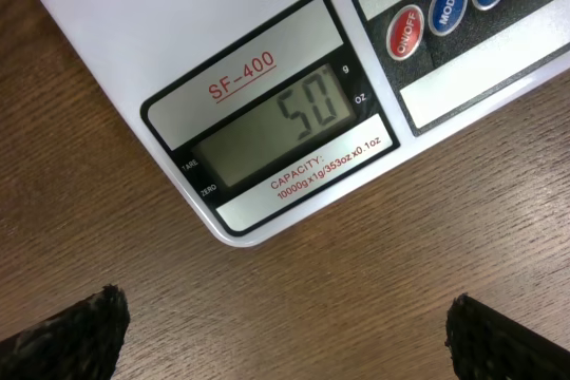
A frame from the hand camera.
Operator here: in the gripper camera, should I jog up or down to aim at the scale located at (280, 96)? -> up
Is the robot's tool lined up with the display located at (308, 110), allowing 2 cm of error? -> Nope
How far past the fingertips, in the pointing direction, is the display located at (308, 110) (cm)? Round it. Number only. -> 4
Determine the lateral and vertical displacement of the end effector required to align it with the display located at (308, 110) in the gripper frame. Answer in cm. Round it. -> 1 to the right, 5 up
